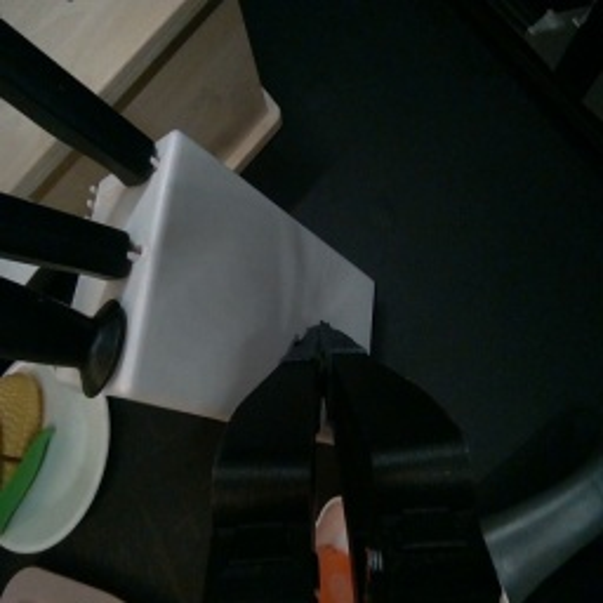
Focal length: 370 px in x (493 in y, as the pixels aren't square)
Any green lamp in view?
No
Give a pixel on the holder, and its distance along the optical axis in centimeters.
x=224, y=272, 12.4 cm
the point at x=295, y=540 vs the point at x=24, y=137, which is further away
The point at x=24, y=137
